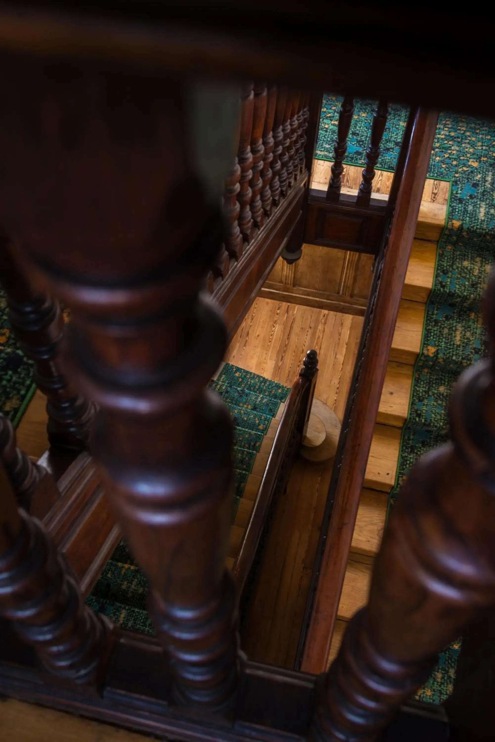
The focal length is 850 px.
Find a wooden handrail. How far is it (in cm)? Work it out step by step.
Location: (369, 389)
Opposite edges: (311, 669), (427, 113)
Size in the image = sqrt((427 - 311)^2 + (669 - 113)^2) = 568 px
Physical size ≈ 260.0 cm
Distance from the camera = focal length * physical size / size in the image = 850 * 260.0 / 568 = 389.1 cm
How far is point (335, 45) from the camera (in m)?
1.913
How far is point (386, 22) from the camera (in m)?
1.903
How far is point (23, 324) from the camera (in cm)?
314.8
